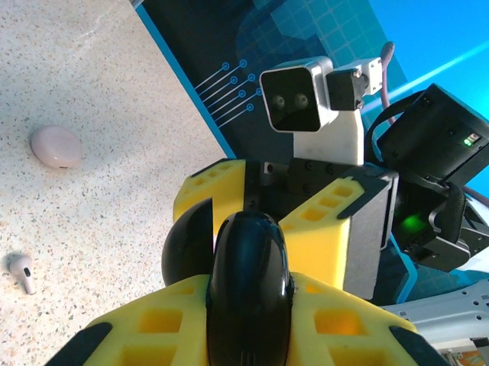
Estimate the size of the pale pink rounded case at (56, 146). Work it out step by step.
True size: about 4.7 cm
Endpoints: (56, 125), (56, 168)
Apparent size = 168 - 125 = 43 px
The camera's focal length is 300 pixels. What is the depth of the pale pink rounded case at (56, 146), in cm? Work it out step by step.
Distance from the camera = focal length * true size / apparent size = 300 * 4.7 / 43 = 32.8 cm
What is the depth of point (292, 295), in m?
0.078
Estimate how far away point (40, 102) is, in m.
0.335
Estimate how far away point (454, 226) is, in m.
0.234
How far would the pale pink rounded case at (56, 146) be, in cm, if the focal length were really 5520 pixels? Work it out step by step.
Distance from the camera = focal length * true size / apparent size = 5520 * 4.7 / 43 = 603.3 cm
